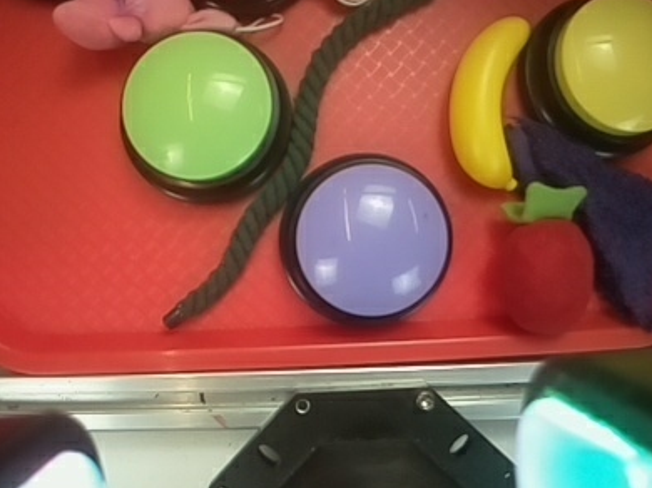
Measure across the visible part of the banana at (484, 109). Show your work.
Actual size ≈ 8.4 cm
Opposite edges: (476, 182), (494, 23)
Size in the image = √((494 − 476)² + (182 − 23)²) = 160 px
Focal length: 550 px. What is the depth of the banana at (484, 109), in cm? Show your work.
Distance from the camera = focal length × actual size / size in the image = 550 × 8.4 / 160 = 28.9 cm
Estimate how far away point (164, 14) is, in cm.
26.8
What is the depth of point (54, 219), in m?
0.291
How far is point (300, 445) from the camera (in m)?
0.266
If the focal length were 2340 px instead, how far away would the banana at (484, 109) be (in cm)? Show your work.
Distance from the camera = focal length × actual size / size in the image = 2340 × 8.4 / 160 = 122.8 cm
